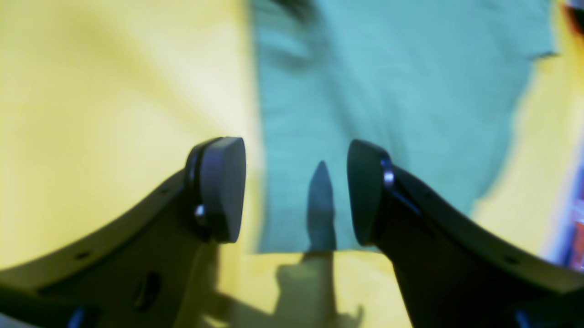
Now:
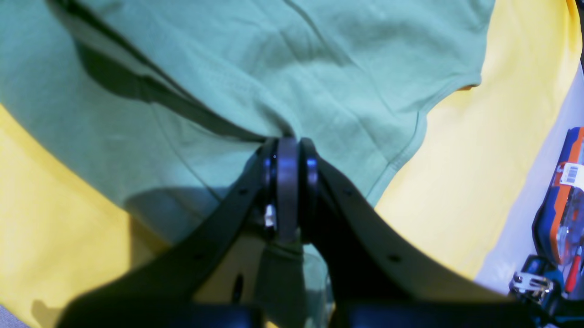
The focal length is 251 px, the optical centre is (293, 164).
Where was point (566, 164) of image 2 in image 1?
out of view
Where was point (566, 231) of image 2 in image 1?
out of view
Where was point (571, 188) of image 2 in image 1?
out of view
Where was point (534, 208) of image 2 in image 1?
out of view
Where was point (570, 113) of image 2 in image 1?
out of view
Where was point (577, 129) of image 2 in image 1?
out of view
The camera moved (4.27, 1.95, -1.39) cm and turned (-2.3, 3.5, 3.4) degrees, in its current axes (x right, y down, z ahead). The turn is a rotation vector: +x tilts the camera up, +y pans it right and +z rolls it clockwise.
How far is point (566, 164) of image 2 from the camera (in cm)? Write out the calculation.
Same point in image 1: out of view, so can't triangulate
Estimated depth ≈ 33.0 cm
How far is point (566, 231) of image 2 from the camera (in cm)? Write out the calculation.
Same point in image 1: out of view, so can't triangulate
Estimated depth ≈ 29.6 cm
